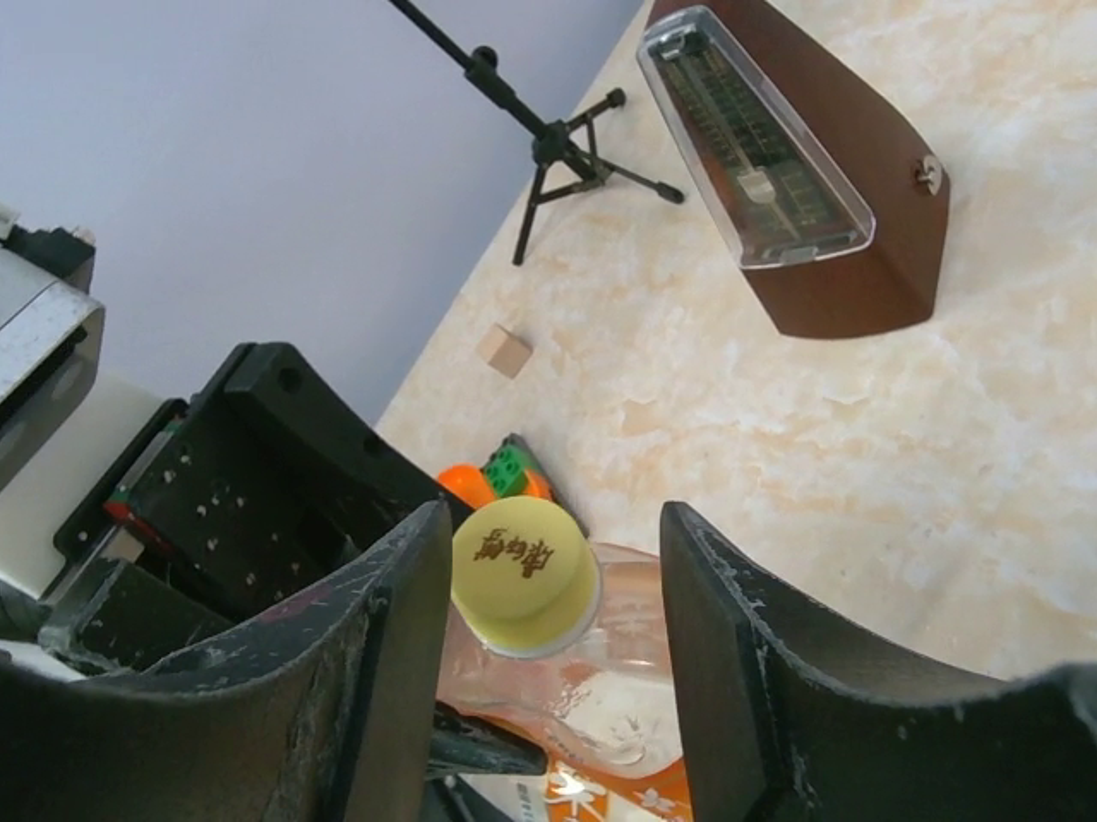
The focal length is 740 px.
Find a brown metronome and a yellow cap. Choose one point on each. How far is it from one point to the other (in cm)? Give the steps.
Brown metronome: pixel (809, 161), depth ≈ 33.9 cm
Yellow cap: pixel (528, 577), depth ≈ 14.3 cm
Difference in the image plane ≈ 18.8 cm
Depth difference = 33.9 - 14.3 = 19.6 cm
Straight-line distance = √(difference in the image plane² + depth difference²) = √(18.8² + 19.6²) = 27.2 cm
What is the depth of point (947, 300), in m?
0.394
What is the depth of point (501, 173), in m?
0.807
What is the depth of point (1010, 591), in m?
0.316
